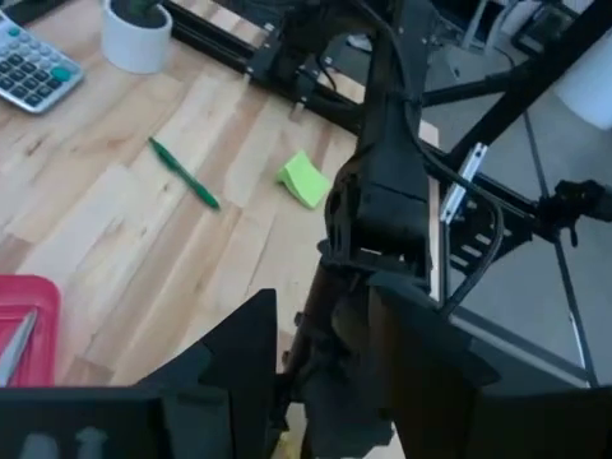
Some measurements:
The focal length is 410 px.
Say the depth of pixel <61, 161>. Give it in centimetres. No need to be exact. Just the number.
48
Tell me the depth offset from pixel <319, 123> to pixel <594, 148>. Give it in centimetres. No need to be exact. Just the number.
338
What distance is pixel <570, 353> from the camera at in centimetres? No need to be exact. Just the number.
214
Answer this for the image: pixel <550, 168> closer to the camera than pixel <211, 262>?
No.
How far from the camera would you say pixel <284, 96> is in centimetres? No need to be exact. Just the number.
77
